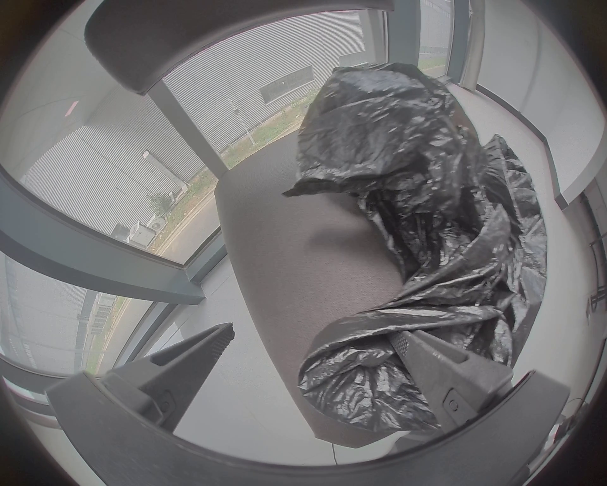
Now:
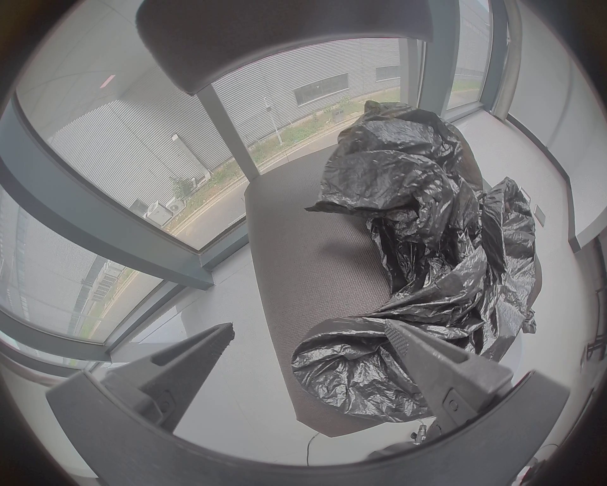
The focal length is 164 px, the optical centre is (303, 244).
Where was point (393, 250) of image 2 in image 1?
[397, 228]
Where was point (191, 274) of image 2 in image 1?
[181, 292]
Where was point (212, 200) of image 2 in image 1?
[191, 212]
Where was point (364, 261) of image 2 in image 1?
[362, 247]
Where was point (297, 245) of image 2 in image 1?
[280, 239]
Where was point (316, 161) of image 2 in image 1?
[291, 148]
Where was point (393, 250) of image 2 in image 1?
[396, 228]
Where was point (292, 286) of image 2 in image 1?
[281, 289]
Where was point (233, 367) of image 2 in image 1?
[241, 382]
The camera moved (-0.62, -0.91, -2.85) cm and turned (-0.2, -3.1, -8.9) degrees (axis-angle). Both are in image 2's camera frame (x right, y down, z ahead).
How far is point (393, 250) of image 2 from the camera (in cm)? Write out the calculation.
In image 1: (396, 228)
Lens distortion: too large to triangulate
Estimated depth ≈ 14.9 cm
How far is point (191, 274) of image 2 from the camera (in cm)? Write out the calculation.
In image 1: (181, 292)
Lens distortion: too large to triangulate
Estimated depth ≈ 57.5 cm
